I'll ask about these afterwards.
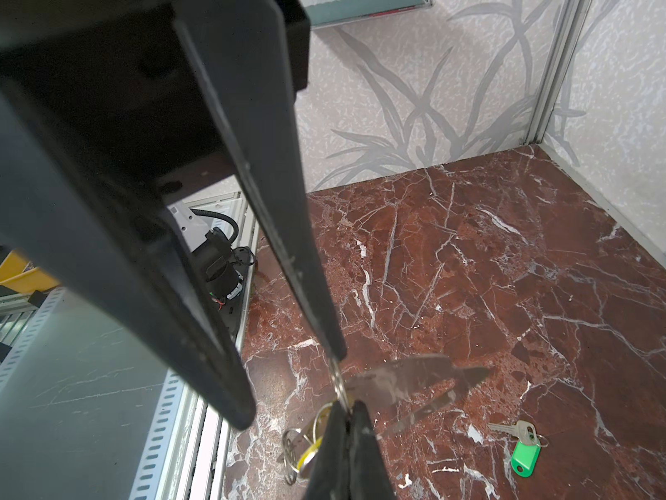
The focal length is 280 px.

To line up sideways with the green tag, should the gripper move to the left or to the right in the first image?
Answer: Right.
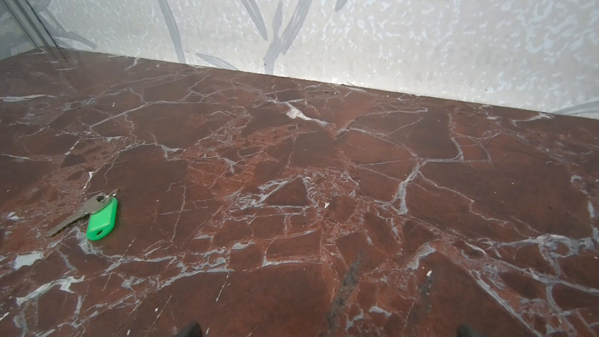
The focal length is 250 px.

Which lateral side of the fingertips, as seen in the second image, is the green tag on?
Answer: Left.
